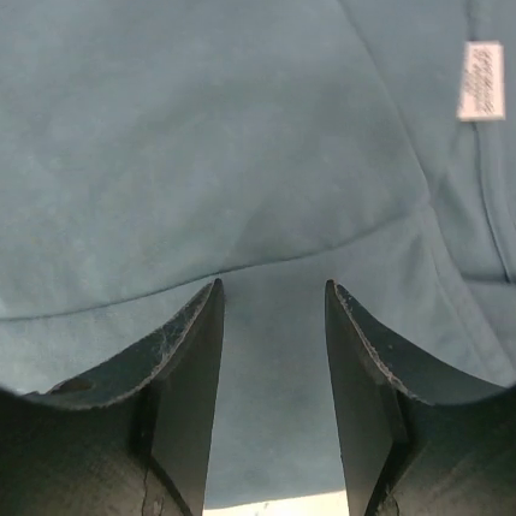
How far left or right should I steer the arm to line up with the white neck label at pixel x=482, y=104 in metres? Roughly is fine. Count right as positive.
0.08

How far must the jaws travel forward to reach the level of the cloth at pixel x=138, y=119 in metres? Roughly is fine.
0.04

How much lateral travel brings the tool tip in line with the cloth at pixel x=138, y=119 in metres? Roughly is fine. Count right as positive.
-0.04

Quick one: depth of the white neck label at pixel x=482, y=104 in metres? Roughly is fine.
0.17

